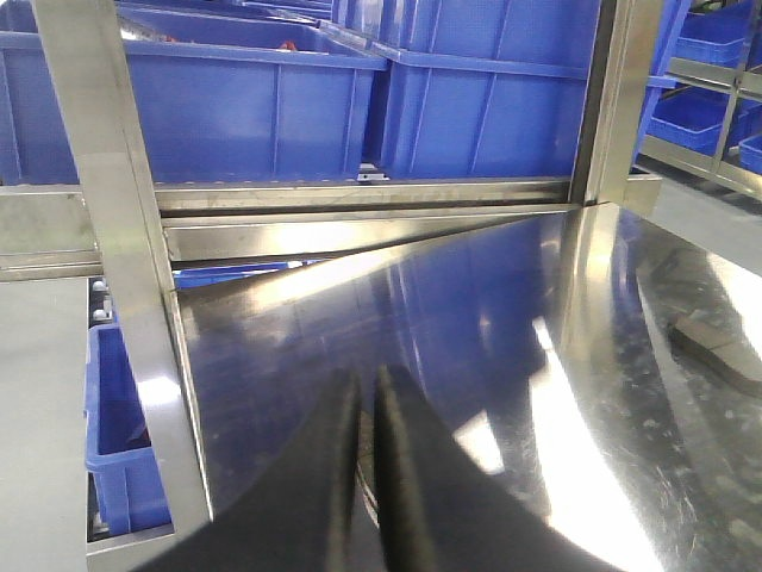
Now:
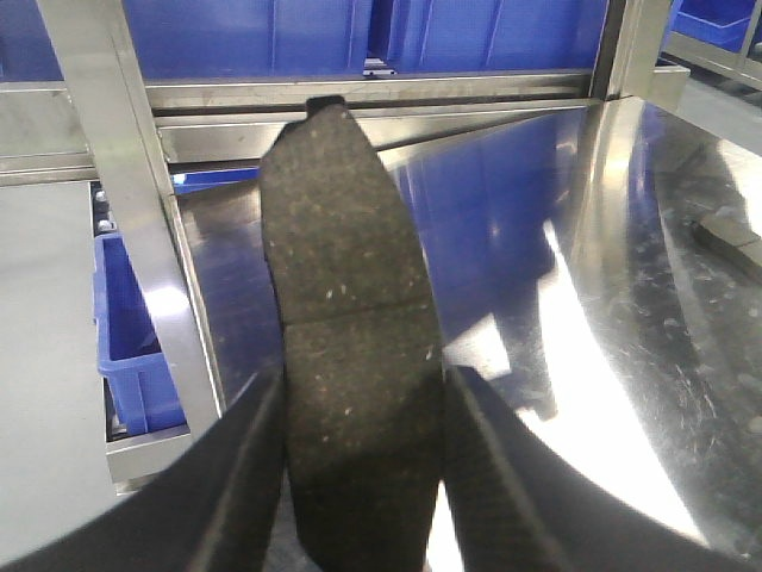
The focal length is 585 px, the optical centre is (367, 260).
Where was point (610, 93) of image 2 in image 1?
[587, 199]
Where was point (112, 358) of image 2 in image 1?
[100, 452]
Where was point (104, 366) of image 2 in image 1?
[91, 460]
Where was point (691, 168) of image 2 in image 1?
[664, 272]
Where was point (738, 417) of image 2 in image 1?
[718, 520]
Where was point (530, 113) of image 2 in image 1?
[513, 217]
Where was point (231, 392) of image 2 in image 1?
[223, 491]
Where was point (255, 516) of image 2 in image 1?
on the gripper
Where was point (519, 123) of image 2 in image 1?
[504, 226]
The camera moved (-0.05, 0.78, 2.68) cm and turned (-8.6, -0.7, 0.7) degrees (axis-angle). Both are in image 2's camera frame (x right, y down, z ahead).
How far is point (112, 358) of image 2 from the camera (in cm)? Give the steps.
Same point in image 1: (100, 452)
Lens distortion: small
With the camera's turn undone = (100, 452) rotated by (8.6, 0.7, -0.7) degrees = (120, 361)
Shift in x = 120 - 112 = 8 px, too small to triangulate
Depth ≈ 79.7 cm
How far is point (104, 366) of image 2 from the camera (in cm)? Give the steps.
Same point in image 1: (91, 460)
Lens distortion: small
With the camera's turn undone = (91, 460) rotated by (8.6, 0.7, -0.7) degrees = (112, 368)
Shift in x = 112 - 104 = 8 px, too small to triangulate
Depth ≈ 77.9 cm
